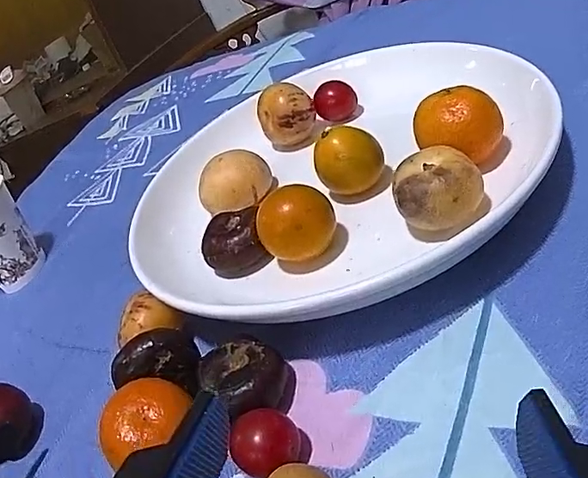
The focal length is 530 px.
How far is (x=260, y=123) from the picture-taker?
0.368 metres

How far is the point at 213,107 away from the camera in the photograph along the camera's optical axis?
520 mm

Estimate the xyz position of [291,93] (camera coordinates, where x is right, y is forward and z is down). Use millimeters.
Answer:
(-3, 350, -98)

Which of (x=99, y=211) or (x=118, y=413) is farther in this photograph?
(x=99, y=211)

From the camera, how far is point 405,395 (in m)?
0.194

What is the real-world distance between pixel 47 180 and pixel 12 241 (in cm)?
22.0

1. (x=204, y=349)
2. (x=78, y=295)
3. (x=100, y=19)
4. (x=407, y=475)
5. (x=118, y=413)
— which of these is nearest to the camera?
(x=407, y=475)

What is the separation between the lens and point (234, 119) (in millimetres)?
395

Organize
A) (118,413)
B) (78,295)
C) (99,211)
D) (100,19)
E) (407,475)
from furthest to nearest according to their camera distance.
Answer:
1. (100,19)
2. (99,211)
3. (78,295)
4. (118,413)
5. (407,475)

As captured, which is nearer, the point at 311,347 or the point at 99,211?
the point at 311,347

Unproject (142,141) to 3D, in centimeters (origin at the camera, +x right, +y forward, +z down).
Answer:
(-16.4, 54.5, -10.4)

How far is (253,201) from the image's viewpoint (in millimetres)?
320

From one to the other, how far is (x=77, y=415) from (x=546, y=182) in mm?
280

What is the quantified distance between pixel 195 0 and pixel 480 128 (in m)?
1.416

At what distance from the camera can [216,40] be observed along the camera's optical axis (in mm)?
1187

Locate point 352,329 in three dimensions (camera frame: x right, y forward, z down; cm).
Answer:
(2.6, 23.0, 4.0)

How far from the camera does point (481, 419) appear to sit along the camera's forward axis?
17.3cm

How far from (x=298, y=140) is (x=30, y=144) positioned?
3.877 feet

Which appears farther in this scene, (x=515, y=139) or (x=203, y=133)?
(x=203, y=133)

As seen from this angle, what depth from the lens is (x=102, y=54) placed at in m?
1.277

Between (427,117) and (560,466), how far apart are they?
210 mm

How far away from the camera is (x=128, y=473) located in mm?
88

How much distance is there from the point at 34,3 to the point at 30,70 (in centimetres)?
31.9
